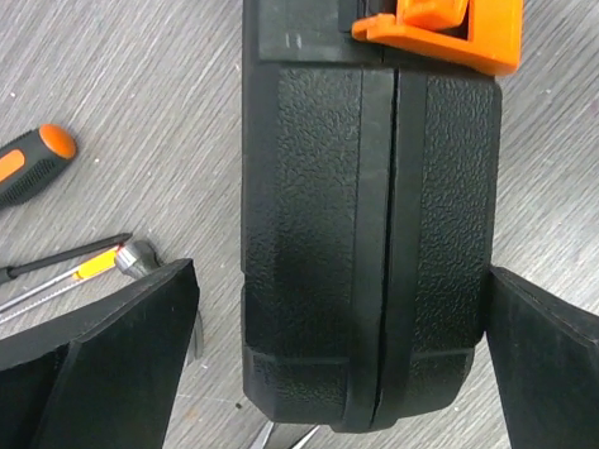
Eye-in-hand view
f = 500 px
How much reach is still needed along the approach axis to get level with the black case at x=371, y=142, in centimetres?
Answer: 0.7 centimetres
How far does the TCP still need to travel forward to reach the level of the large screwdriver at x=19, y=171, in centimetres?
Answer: 10.9 centimetres
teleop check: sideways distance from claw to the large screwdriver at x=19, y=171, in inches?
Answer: Left: 7.0 inches
